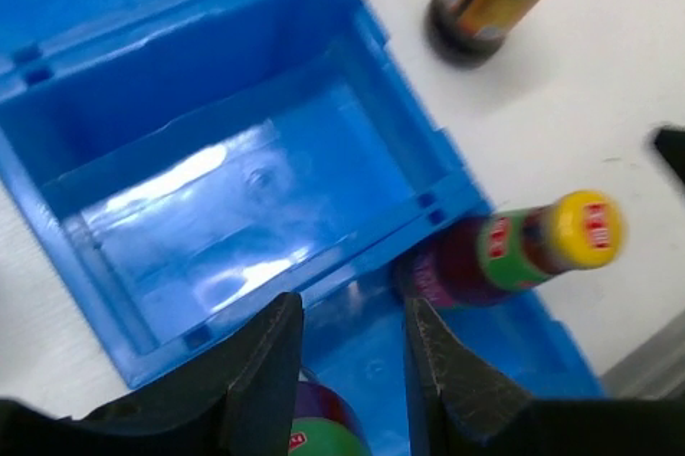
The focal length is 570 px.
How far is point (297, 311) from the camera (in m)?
0.136
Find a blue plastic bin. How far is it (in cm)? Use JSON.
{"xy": [170, 74], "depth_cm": 31.5}
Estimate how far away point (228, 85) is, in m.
0.374
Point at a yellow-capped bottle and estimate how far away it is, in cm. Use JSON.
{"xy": [484, 261], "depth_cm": 28.2}
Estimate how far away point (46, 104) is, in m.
0.271
